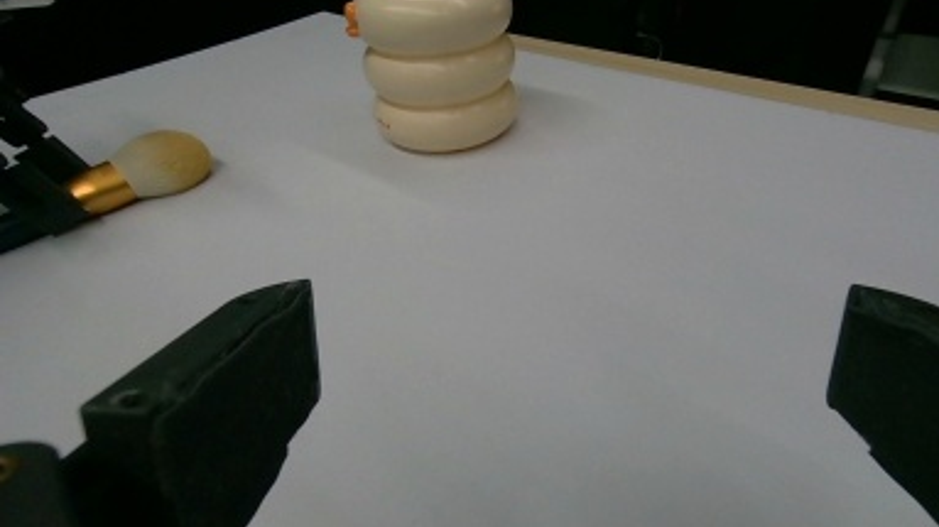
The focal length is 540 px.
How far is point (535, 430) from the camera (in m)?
0.197
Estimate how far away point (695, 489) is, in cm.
17.6
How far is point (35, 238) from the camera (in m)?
0.315
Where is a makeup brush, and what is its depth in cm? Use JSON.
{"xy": [160, 165], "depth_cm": 34.0}
